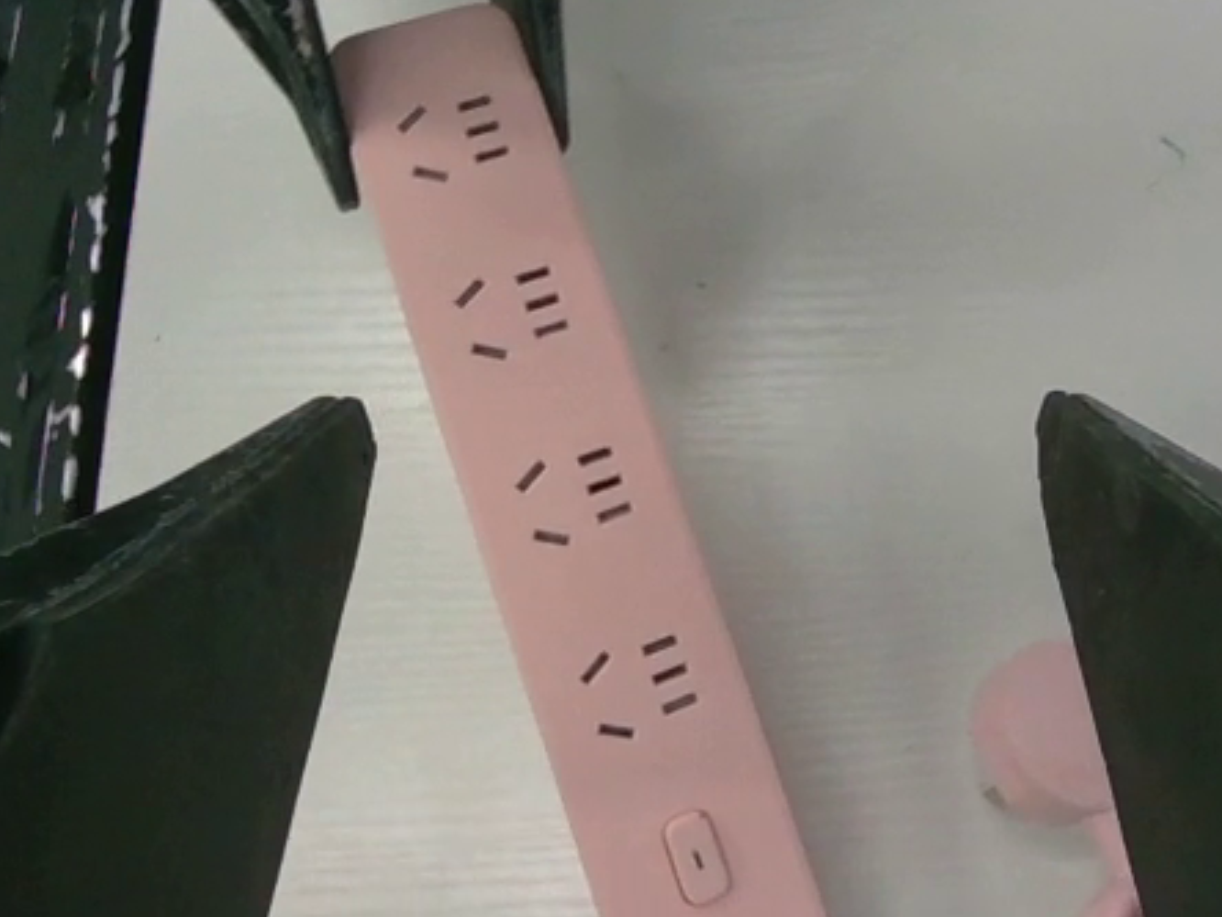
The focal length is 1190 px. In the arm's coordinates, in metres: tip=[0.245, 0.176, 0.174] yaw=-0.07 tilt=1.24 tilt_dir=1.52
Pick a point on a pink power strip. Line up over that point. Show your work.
Pink power strip: pixel (582, 524)
Going straight down, the gripper lands at: (756, 570)
Error right in the image ≈ -0.033 m
Error up in the image ≈ 0.002 m
Image right, in the arm's axes = (cos(yaw), sin(yaw)) = (cos(-0.07), sin(-0.07)) = (0.998, -0.070)
Image up, in the arm's axes = (-sin(yaw), cos(yaw)) = (0.070, 0.998)
Move = error right · image right + error up · image up = -0.033 · (0.998, -0.070) + 0.002 · (0.070, 0.998) = (-0.033, 0.004) m
Target = tip + move = (0.245, 0.176) + (-0.033, 0.004) = (0.212, 0.180) m
Distance to move = √((-0.033)² + 0.004²) = 0.033 m
Already lined up (within 0.02 m)? 0.033 ≥ 0.02, so no
